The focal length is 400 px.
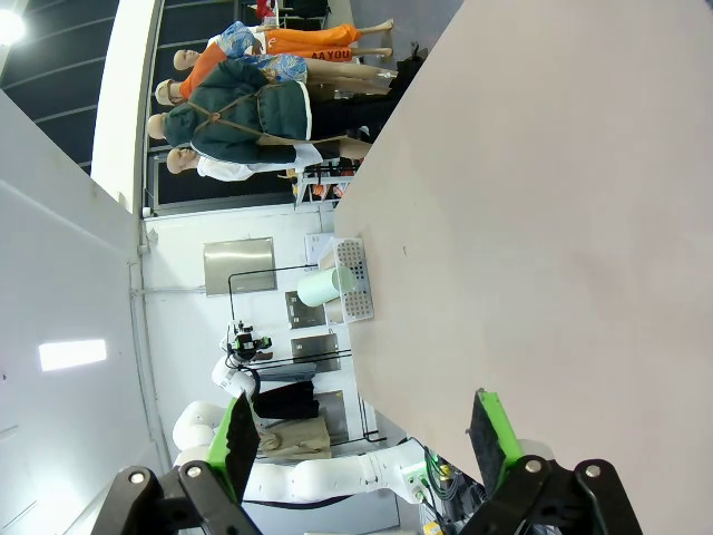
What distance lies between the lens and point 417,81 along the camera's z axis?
551 mm

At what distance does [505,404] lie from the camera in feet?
1.414

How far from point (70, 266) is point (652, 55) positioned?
3.122m

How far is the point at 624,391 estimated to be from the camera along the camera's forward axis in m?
0.256

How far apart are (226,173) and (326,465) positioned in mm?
1805

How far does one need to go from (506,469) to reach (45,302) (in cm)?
273.7

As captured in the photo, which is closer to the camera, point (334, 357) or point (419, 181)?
point (419, 181)

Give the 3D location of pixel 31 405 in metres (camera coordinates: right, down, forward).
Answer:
(-1.812, 0.683, 1.656)

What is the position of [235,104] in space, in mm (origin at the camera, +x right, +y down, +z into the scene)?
(-630, -919, 1894)

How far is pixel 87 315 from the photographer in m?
2.578

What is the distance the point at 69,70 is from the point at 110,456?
14.821ft

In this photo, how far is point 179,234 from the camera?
405.0 centimetres

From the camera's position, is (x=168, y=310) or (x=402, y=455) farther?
(x=168, y=310)

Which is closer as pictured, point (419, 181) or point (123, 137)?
point (419, 181)

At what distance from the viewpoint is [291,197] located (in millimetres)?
4373

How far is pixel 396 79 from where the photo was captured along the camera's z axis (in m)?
2.291

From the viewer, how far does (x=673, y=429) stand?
206mm
